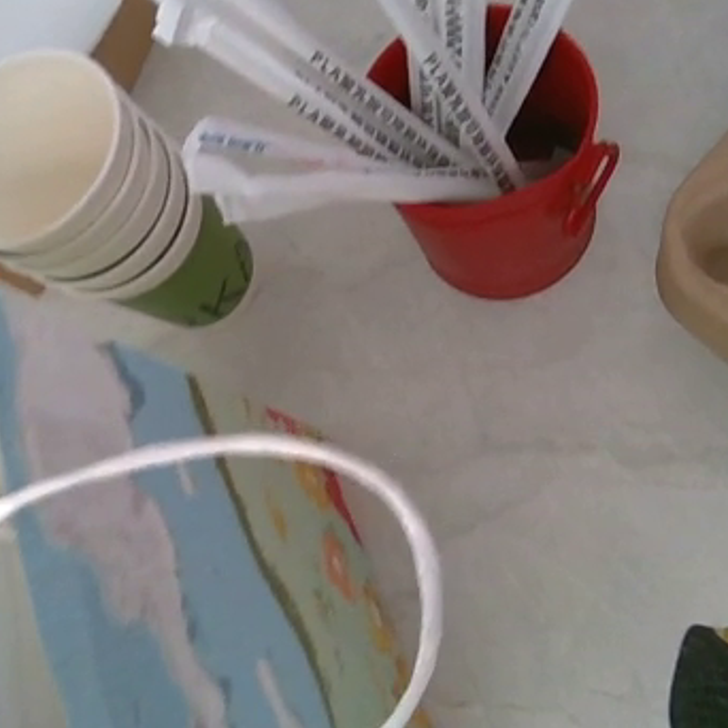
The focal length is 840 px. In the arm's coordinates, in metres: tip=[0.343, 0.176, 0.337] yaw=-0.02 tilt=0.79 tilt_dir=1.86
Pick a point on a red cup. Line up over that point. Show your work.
Red cup: at (503, 250)
Where the gripper would land: (535, 621)
Error right in the image ~ 0.004 m
Error up in the image ~ 0.157 m
Image right, in the arm's axes = (cos(yaw), sin(yaw)) = (cos(-0.02), sin(-0.02)) = (1.000, -0.020)
Image up, in the arm's axes = (-sin(yaw), cos(yaw)) = (0.020, 1.000)
Move = error right * image right + error up * image up = 0.004 * (1.000, -0.020) + 0.157 * (0.020, 1.000) = (0.007, 0.157) m
Goal = tip + move = (0.343, 0.176) + (0.007, 0.157) = (0.350, 0.333) m
Length of the move = sqrt(0.007**2 + 0.157**2) = 0.157 m
Lined up already (within 0.02 m)? 0.157 >= 0.02, so no
